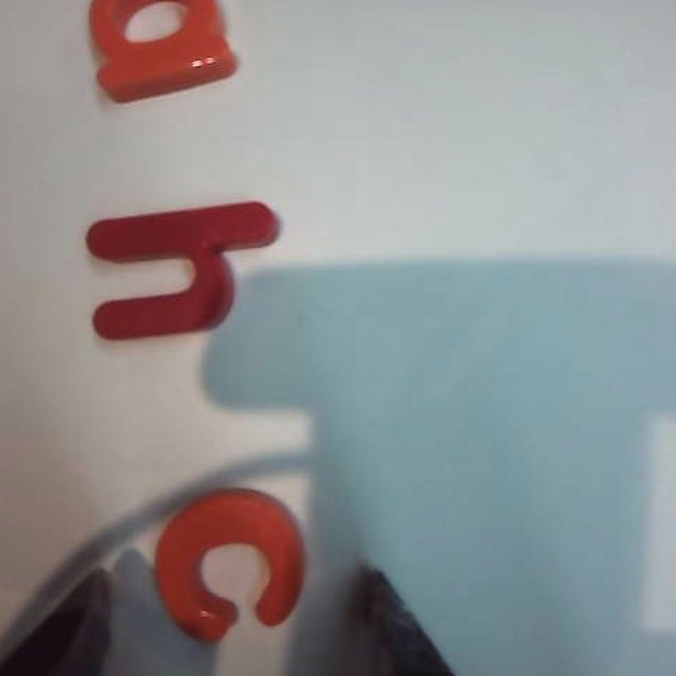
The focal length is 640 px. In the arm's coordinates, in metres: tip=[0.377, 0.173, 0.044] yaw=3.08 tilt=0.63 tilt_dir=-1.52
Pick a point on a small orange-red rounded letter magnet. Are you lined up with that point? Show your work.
Small orange-red rounded letter magnet: at (190, 57)
Spot straight below the gripper: (247, 566)
Offset right in the picture ~ -0.011 m
Offset up in the picture ~ 0.084 m
Picture right, in the arm's axes = (cos(yaw), sin(yaw)) = (cos(3.08), sin(3.08)) = (-0.998, 0.062)
Picture up, in the arm's axes = (-sin(yaw), cos(yaw)) = (-0.062, -0.998)
Move = offset right * picture right + offset up * picture up = -0.011 * (-0.998, 0.062) + 0.084 * (-0.062, -0.998) = (0.006, -0.085) m
Target = tip + move = (0.377, 0.173) + (0.006, -0.085) = (0.383, 0.088) m
Length of the move = sqrt(0.006**2 + (-0.085)**2) = 0.085 m
Lined up (within 0.02 m)? 0.085 >= 0.02, so no
